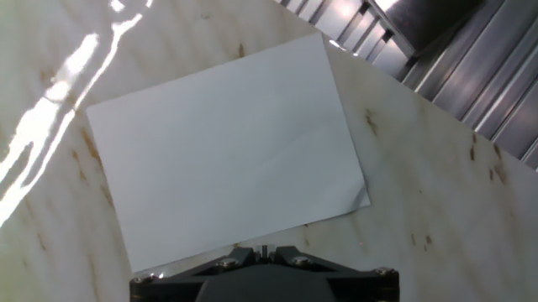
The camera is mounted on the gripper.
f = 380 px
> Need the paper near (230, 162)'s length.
0.295 m
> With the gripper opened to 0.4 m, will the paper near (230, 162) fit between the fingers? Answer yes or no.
yes
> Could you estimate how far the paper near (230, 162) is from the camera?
0.453 m
